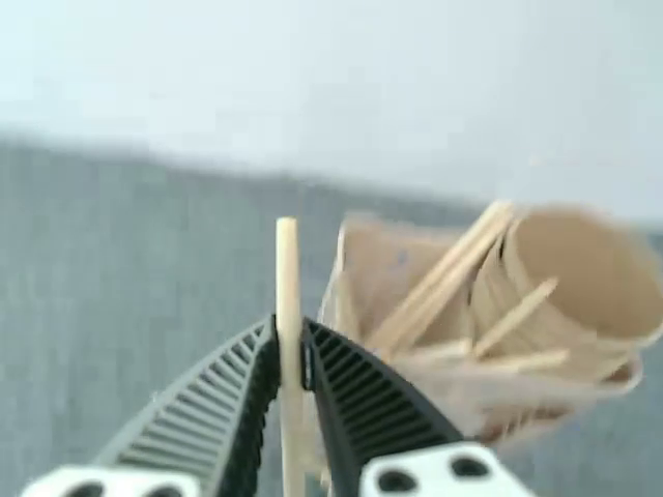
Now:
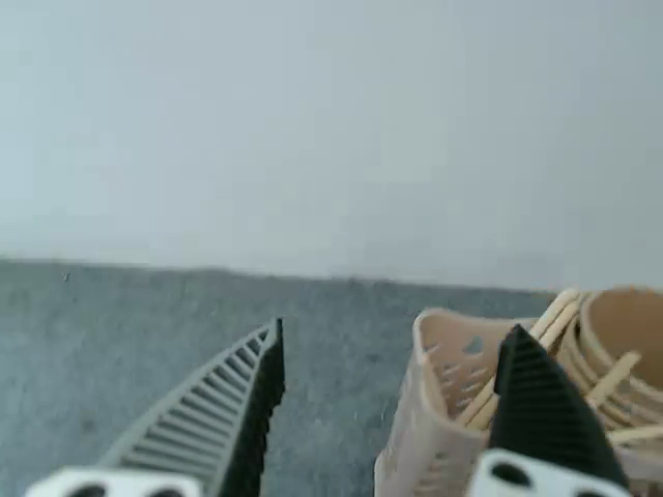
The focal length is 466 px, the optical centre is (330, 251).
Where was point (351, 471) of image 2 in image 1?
hidden
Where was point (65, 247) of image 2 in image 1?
out of view
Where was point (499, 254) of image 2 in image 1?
[448, 164]
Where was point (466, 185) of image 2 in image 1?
[422, 87]
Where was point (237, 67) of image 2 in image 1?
out of view
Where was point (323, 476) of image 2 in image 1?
hidden
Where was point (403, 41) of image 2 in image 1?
out of view
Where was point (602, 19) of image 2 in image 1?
out of view
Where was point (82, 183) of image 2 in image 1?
out of view
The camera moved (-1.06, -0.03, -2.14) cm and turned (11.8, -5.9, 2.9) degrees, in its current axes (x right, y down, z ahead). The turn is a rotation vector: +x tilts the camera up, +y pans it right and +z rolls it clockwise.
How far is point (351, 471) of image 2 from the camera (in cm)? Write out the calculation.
Same point in image 1: hidden, so can't triangulate
Depth: about 32.8 cm
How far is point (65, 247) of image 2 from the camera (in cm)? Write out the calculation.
Same point in image 1: out of view, so can't triangulate
Depth: about 54.2 cm
